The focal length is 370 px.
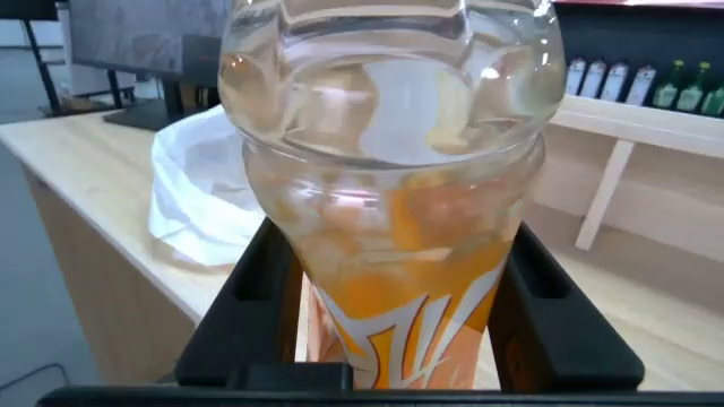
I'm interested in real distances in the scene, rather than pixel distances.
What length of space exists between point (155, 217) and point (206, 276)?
0.364 feet

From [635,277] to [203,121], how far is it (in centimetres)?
61.0

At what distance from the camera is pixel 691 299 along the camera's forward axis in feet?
1.403

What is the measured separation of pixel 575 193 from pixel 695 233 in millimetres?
153

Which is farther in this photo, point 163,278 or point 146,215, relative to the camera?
point 146,215

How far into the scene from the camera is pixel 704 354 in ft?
1.186

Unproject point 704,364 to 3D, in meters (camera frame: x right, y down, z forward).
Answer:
(0.328, 0.154, 0.351)

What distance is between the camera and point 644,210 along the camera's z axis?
0.520 metres

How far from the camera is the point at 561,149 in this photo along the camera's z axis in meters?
0.577

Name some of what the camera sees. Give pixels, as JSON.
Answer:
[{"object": "bottle", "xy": [391, 169]}]

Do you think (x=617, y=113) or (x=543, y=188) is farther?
(x=543, y=188)

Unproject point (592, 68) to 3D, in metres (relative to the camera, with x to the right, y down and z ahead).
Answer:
(1.091, -0.637, 1.722)

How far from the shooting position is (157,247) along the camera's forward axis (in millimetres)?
474

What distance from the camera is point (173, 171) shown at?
1.641 ft

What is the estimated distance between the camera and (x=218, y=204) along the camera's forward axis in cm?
49.5

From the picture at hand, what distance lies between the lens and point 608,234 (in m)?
0.536

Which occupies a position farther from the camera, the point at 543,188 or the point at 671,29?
the point at 671,29

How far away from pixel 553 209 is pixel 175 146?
23.24 inches
